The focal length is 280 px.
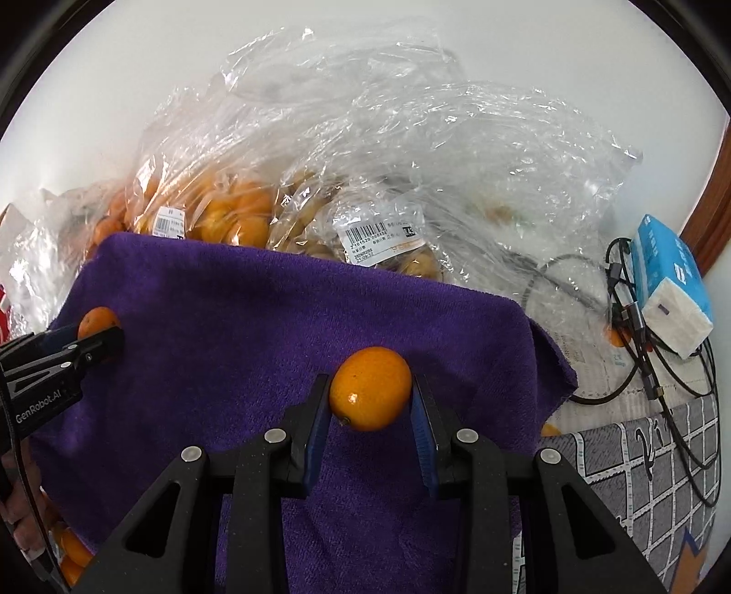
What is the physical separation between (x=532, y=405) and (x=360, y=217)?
5.43 inches

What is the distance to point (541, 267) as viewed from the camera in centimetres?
18.4

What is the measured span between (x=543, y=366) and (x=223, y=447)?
17.7cm

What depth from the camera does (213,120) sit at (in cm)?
17.1

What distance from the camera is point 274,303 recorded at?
160 mm

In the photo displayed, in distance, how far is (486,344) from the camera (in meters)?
0.134

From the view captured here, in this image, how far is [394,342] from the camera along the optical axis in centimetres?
14.8

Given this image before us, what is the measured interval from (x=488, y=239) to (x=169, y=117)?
0.284 metres

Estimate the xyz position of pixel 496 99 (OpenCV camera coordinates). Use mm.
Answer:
(82, -138, 131)

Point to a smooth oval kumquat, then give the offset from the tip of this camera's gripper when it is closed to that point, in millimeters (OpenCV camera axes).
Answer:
[370, 389], offset (-1, -9, -33)

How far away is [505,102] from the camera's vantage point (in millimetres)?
130

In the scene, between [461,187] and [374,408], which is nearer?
[374,408]

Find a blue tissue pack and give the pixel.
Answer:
(672, 283)

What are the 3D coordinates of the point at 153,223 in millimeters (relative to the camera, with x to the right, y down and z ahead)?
(-196, -79, 188)

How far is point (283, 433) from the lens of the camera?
0.074 metres

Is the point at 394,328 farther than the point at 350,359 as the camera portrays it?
Yes

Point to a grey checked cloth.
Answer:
(649, 466)

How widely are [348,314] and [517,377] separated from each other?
0.304 feet

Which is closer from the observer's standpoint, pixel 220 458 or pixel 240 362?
pixel 220 458

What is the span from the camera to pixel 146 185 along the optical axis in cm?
19.1
